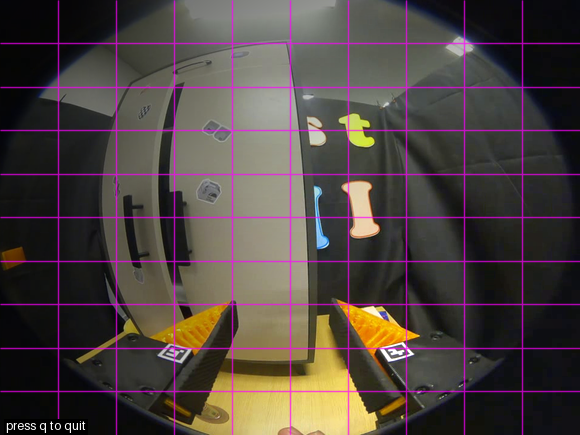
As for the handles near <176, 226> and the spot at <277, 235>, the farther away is the spot at <277, 235>.
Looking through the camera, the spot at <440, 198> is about 68.8 cm away.
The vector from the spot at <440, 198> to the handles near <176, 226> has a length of 97.9 cm.
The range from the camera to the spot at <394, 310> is 88.1 cm.
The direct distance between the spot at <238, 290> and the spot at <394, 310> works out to 101.2 cm.
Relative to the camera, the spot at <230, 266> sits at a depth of 32.2 cm.
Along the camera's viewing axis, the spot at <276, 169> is 32.1 cm out.
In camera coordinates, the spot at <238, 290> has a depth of 32.8 cm.
